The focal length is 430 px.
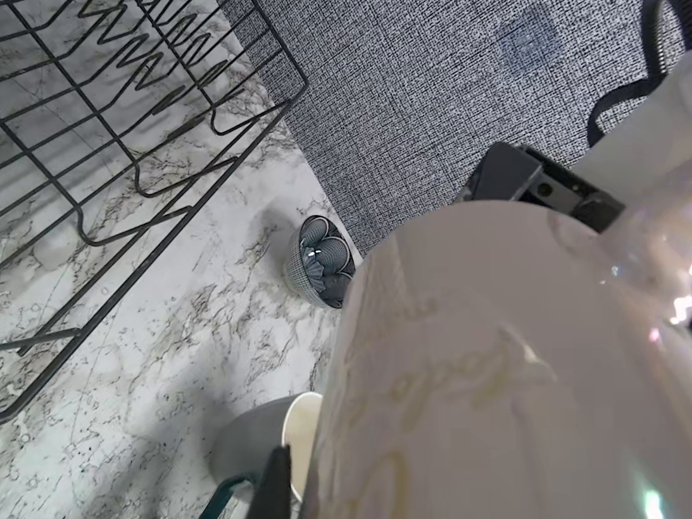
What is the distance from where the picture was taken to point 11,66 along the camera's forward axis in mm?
322

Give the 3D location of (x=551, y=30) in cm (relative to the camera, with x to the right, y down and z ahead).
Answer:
(26.2, -27.9, 56.0)

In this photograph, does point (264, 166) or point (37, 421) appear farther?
point (264, 166)

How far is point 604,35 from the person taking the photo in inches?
21.54

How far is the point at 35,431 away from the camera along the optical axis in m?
0.274

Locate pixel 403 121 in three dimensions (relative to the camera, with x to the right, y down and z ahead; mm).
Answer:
(88, -204, 670)

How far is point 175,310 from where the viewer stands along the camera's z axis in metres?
0.391

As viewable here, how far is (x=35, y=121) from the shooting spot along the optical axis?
1.072 feet

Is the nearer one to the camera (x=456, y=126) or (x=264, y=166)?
(x=264, y=166)

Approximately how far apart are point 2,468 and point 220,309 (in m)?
0.214

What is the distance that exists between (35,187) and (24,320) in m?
0.101

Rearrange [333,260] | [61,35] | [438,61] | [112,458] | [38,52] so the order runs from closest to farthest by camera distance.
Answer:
[112,458], [38,52], [61,35], [333,260], [438,61]

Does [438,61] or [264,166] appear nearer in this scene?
[264,166]

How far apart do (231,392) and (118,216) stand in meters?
0.192

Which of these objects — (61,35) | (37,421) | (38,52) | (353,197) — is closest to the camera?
(37,421)

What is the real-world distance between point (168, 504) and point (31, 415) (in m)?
0.126

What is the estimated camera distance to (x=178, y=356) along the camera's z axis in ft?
1.253

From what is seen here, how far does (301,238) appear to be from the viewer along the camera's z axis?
528mm

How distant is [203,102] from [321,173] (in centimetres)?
28.4

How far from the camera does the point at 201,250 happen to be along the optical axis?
17.22 inches

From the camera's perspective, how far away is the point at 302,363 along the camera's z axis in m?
0.519

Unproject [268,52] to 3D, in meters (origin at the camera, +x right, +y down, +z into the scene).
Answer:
(-0.132, -0.326, 0.684)

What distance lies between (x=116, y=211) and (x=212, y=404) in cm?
19.0
